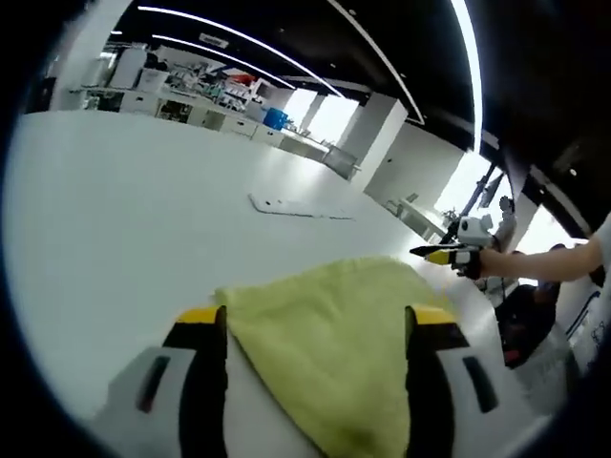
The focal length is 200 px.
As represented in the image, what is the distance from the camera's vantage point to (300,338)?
0.488 feet

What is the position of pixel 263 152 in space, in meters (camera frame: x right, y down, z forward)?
(-0.196, -0.275, 0.732)

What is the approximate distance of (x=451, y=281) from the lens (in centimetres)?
48.9

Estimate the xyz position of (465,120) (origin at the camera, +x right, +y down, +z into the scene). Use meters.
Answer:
(3.134, -2.116, 2.869)

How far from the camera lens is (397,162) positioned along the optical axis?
15.852ft

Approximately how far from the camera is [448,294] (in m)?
0.392

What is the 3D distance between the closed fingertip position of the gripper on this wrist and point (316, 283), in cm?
9.5

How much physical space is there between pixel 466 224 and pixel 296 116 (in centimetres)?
678.0

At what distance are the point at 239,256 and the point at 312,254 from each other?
0.111 meters

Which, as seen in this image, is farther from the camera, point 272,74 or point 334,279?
point 272,74

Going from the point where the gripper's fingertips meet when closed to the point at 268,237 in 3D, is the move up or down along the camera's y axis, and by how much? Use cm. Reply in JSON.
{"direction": "up", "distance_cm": 3.1}

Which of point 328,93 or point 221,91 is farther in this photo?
point 328,93

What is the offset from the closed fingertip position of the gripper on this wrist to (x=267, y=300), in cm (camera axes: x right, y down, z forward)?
(-3.9, 1.9, 4.2)

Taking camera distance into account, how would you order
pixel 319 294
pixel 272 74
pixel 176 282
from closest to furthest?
pixel 176 282 → pixel 319 294 → pixel 272 74

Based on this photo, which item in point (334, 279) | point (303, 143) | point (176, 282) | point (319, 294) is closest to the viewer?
point (176, 282)

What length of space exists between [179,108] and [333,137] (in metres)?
4.209

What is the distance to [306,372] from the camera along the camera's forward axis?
119mm

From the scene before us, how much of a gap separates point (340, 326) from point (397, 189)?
521.3 cm

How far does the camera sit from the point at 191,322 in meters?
0.078

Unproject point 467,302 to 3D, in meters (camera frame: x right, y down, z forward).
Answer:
(0.425, 0.223, 0.403)

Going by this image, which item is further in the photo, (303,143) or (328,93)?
(328,93)

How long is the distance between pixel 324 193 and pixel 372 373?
0.520 m

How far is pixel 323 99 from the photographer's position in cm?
564.5

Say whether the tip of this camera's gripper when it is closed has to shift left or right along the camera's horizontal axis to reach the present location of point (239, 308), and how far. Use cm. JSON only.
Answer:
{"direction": "left", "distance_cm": 5.9}

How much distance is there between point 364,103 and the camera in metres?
4.837

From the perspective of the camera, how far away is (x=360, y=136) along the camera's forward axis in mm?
4337

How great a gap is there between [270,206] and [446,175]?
512.0 centimetres
